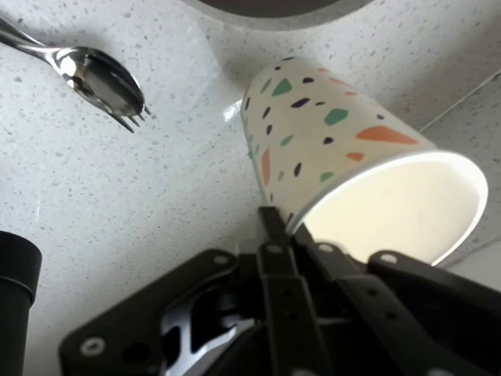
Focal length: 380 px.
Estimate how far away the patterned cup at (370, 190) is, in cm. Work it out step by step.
True size ~ 12.6 cm
Opposite edges: (242, 109), (457, 245)
Apparent size = sqrt((457 - 242)**2 + (245 - 109)**2) = 254 px
Depth = focal length * true size / apparent size = 380 * 12.6 / 254 = 18.9 cm
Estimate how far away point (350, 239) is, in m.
0.198
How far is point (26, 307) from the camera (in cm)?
21.1
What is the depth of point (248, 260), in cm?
12.9
